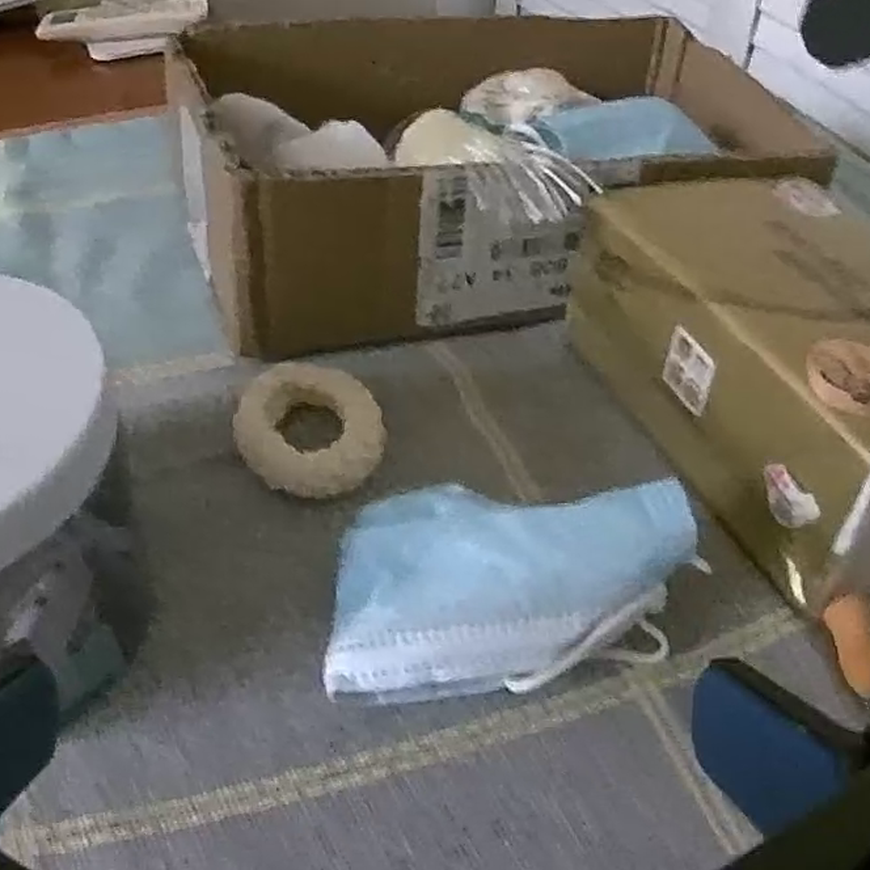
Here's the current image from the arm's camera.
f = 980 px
**How far away does the wooden nightstand sit from the point where this was shot in meters? Just the number.**
0.658

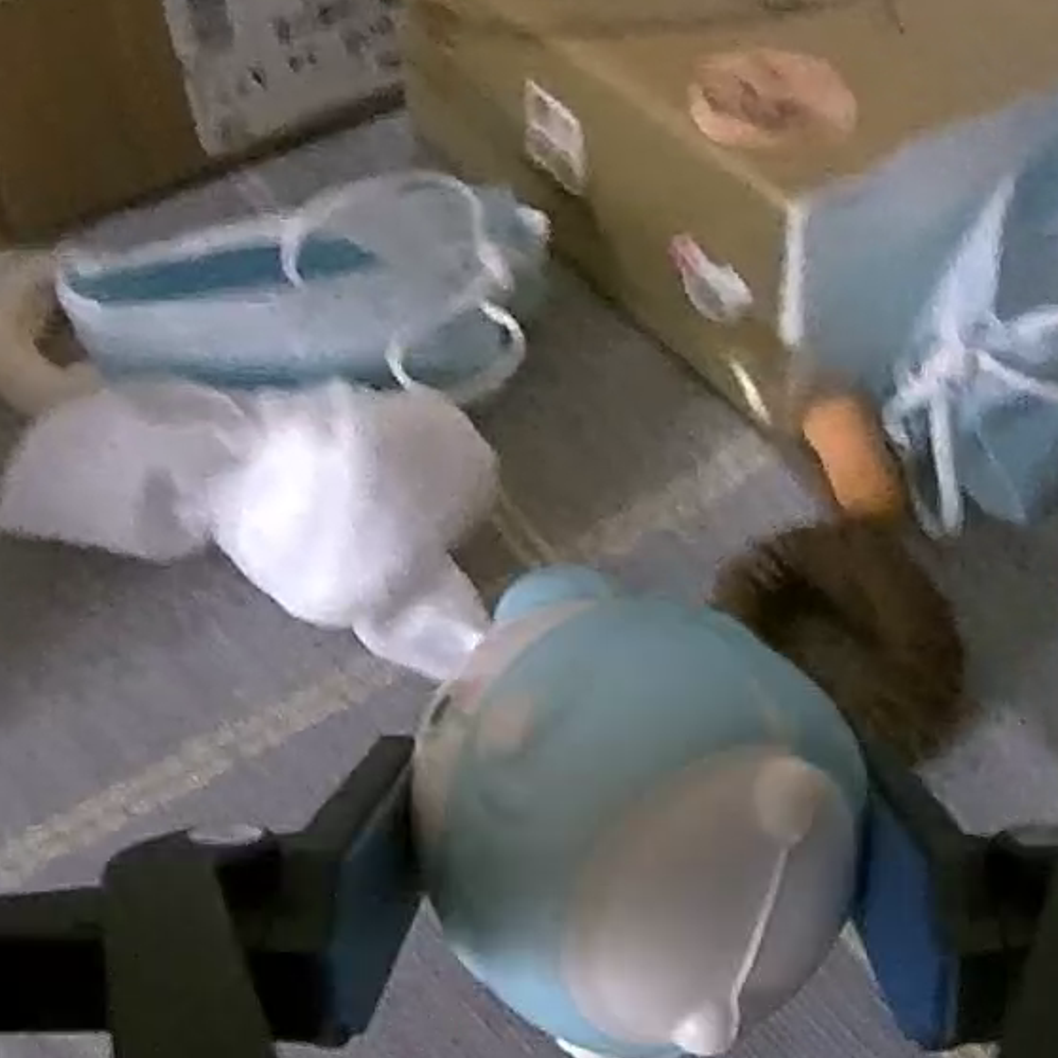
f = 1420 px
**How far away does the blue face mask located at x=407, y=281 sit from the point where this was shot in meters? Just the number.**
0.247

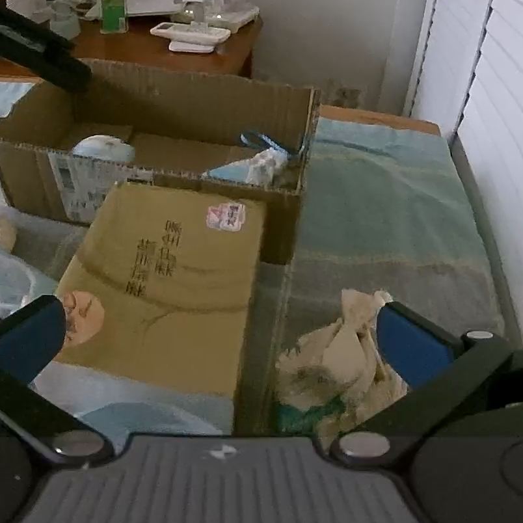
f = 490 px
**How far away does the box located at x=165, y=260 sit from the point where this was shot in meters? Just the number.**
0.237

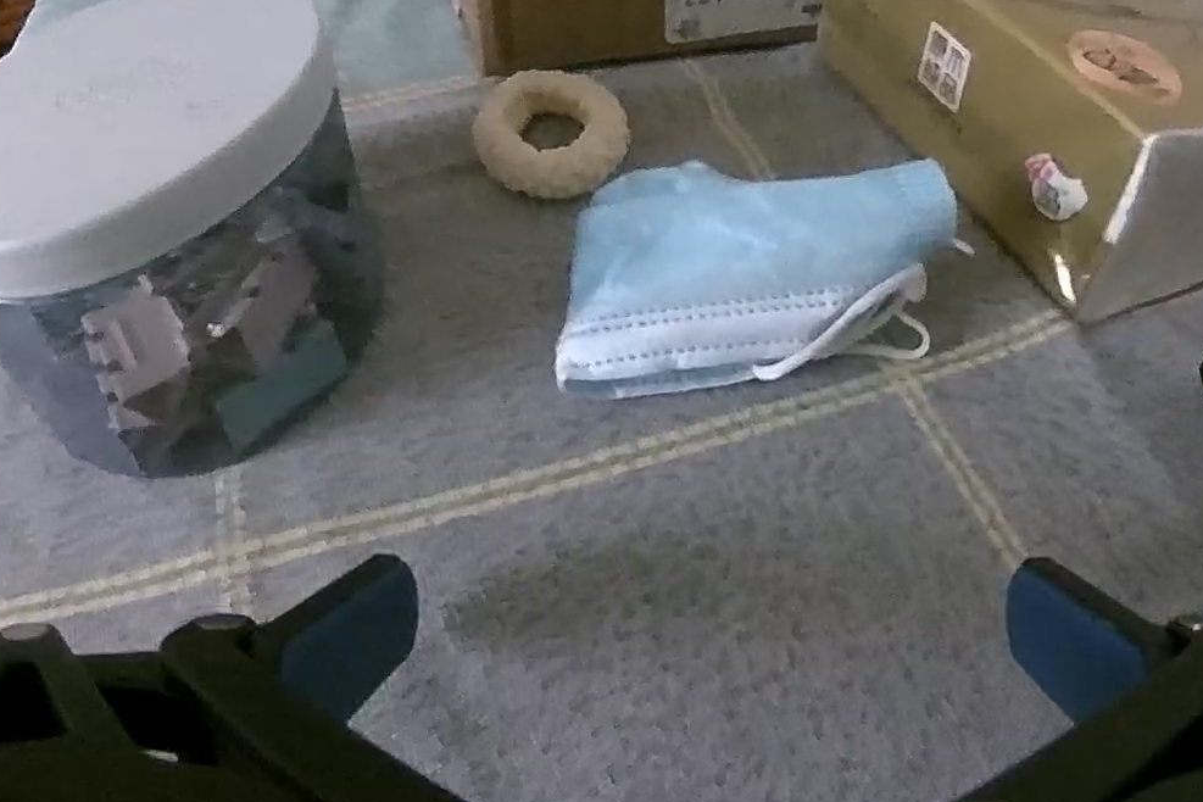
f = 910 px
**How far away does the white-lidded jar sit from the point where this was shot in meters? Just the number.**
0.128

